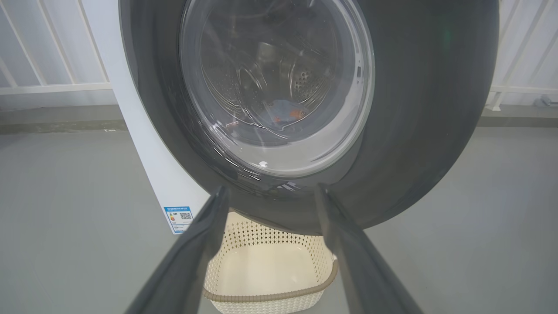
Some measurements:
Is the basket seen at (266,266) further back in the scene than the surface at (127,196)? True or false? false
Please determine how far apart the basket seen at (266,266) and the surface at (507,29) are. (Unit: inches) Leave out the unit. 65.6
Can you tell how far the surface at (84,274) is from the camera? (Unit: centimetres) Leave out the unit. 49.9
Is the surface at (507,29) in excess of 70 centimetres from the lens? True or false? true
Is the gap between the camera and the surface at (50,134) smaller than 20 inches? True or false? false
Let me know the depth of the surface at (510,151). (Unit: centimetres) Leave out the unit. 103.2
